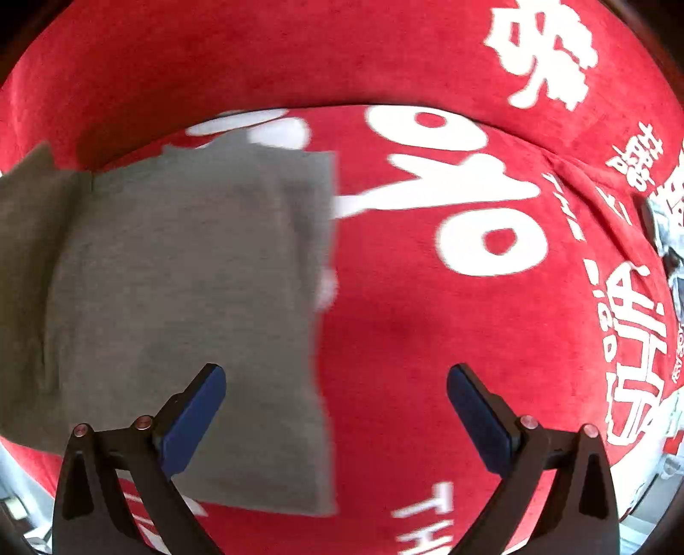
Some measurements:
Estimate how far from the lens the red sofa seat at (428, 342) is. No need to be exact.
~16 centimetres

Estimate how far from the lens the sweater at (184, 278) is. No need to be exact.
~17 centimetres

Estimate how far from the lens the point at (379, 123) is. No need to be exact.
~21 centimetres

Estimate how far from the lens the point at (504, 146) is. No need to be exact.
~23 centimetres

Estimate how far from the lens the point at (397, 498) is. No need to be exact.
~13 centimetres

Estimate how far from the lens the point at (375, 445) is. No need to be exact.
~14 centimetres

